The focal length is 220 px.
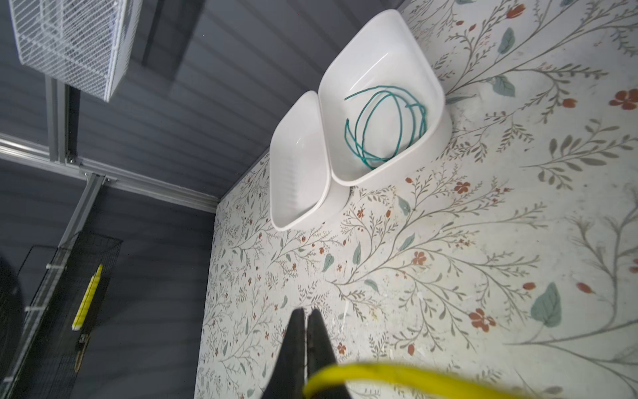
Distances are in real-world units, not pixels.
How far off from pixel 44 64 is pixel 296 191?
44.0 cm

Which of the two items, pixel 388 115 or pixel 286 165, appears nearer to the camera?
pixel 388 115

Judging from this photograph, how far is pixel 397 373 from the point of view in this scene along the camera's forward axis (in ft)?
0.265

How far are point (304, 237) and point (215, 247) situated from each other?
475 mm

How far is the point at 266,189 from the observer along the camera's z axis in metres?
0.613

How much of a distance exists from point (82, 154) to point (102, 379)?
58.0 cm

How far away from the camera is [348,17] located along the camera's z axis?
0.442m

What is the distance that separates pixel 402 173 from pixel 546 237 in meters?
0.141

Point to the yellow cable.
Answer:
[397, 375]

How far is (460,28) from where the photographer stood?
0.305 meters

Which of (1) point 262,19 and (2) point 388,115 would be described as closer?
(2) point 388,115

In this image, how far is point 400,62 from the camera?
364 millimetres

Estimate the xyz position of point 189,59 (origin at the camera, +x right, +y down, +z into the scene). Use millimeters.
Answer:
(-251, -271, 477)

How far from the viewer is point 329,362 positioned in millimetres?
65

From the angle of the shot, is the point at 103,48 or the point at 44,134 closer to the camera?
the point at 103,48

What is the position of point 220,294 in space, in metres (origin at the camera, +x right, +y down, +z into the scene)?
(-0.254, 0.272, 0.654)

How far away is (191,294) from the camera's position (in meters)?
0.752

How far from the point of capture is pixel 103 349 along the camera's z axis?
57.3 centimetres

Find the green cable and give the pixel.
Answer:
(382, 127)
